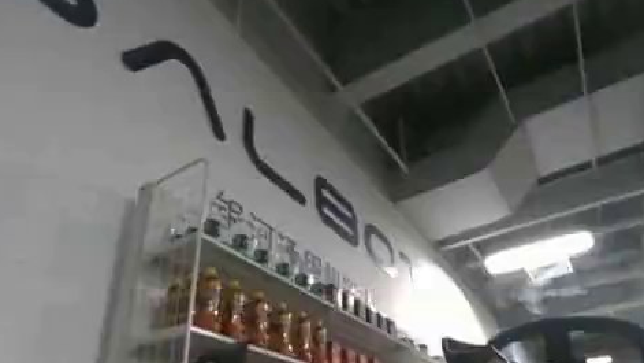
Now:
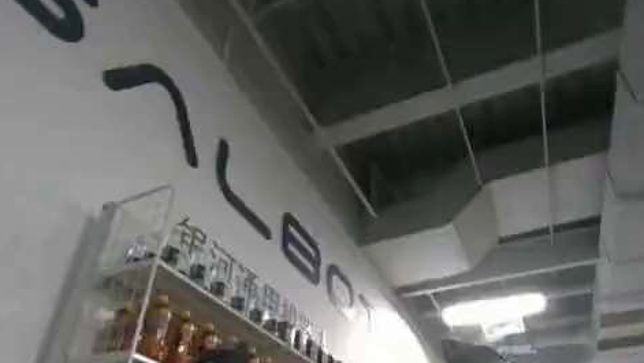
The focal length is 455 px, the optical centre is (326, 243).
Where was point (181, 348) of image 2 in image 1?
[234, 318]
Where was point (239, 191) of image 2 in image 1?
[269, 159]
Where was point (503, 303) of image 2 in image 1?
[548, 245]
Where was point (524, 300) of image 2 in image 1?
[570, 240]
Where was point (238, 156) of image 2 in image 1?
[264, 124]
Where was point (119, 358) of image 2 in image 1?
[177, 332]
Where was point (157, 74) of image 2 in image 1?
[175, 50]
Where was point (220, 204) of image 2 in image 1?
[252, 175]
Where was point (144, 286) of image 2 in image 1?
[191, 261]
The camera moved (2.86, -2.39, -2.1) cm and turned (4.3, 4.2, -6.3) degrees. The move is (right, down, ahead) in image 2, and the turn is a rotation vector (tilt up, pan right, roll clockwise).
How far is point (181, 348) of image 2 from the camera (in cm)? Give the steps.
Match in image 1: (234, 318)
Lens distortion: small
With the camera's turn undone = (234, 318) rotated by (-4.3, -4.2, 6.3) degrees = (187, 342)
Parallax in x = 187 - 181 = 6 px, too small to triangulate
Estimated depth ~ 145.3 cm
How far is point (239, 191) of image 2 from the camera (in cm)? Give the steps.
Match in image 1: (269, 159)
Lens distortion: small
With the camera's turn undone = (269, 159) rotated by (-4.3, -4.2, 6.3) degrees = (243, 186)
Parallax in y = 186 - 191 = -5 px, too small to triangulate
Estimated depth ~ 240.5 cm
